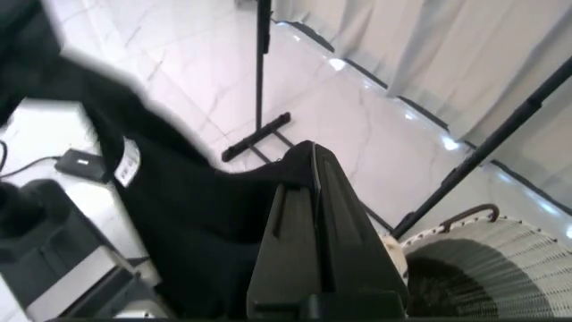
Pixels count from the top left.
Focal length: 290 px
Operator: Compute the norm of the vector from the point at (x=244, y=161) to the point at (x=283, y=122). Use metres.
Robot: roughly 0.29 meters
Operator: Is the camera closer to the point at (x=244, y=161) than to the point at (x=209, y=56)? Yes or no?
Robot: yes
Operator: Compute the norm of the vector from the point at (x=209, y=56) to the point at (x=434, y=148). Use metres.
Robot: roughly 1.32 meters
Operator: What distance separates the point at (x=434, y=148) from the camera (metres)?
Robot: roughly 1.42 meters
